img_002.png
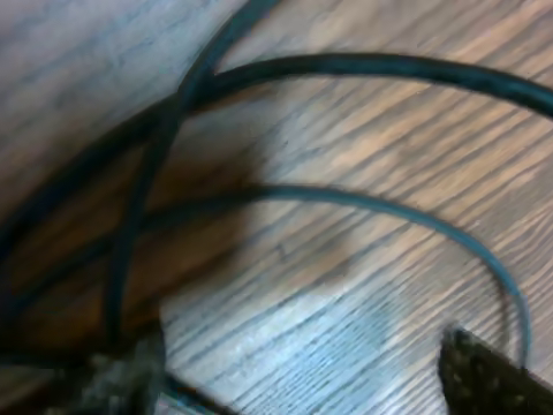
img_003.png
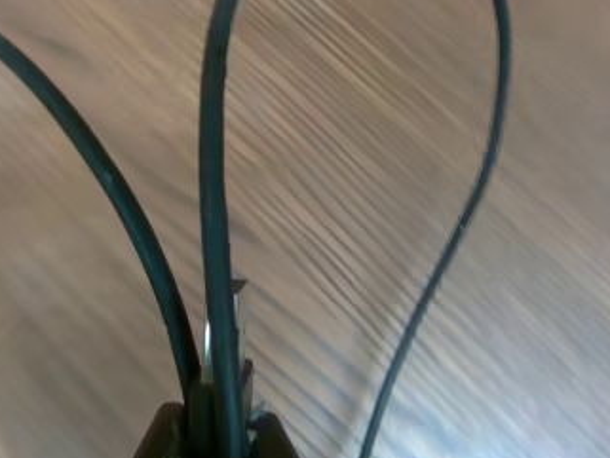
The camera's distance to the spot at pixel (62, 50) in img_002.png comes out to 8 cm.
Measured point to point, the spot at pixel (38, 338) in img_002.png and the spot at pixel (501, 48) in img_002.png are 15 cm apart.
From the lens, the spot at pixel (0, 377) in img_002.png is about 9 cm away.
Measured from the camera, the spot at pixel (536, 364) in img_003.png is 25 cm away.
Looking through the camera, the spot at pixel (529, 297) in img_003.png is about 25 cm away.
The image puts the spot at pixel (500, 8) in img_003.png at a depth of 29 cm.
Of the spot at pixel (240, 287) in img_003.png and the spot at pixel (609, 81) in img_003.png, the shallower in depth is the spot at pixel (240, 287) in img_003.png.
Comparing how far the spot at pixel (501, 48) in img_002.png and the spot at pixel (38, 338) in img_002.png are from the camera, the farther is the spot at pixel (501, 48) in img_002.png.
